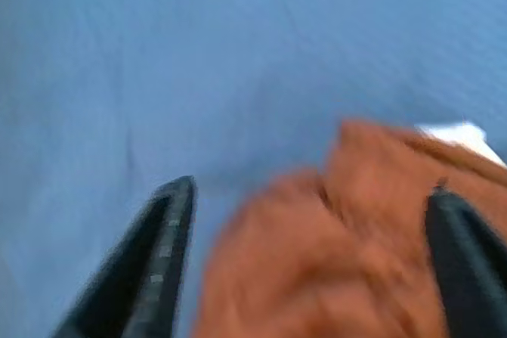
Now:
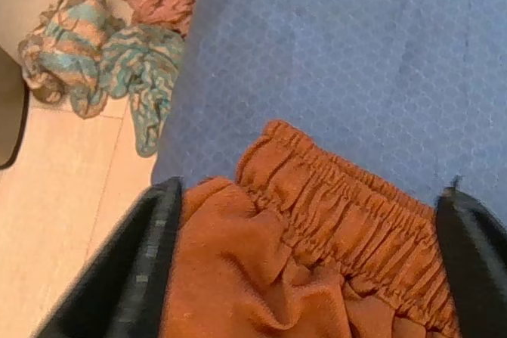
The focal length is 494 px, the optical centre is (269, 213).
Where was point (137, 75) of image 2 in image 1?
hidden
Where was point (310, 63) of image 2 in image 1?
out of view
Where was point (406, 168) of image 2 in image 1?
out of view
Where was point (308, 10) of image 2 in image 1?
out of view
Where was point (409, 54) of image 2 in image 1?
out of view
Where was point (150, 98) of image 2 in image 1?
hidden
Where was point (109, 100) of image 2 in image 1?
out of view
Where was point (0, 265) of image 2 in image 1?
out of view
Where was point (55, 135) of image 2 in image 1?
out of view
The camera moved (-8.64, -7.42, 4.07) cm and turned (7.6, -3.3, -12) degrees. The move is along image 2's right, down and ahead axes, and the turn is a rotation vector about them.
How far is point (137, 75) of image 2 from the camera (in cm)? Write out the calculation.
Match in image 1: hidden, so can't triangulate
Depth ≈ 92.7 cm
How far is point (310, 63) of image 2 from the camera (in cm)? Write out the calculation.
Match in image 1: out of view, so can't triangulate
Depth ≈ 28.0 cm
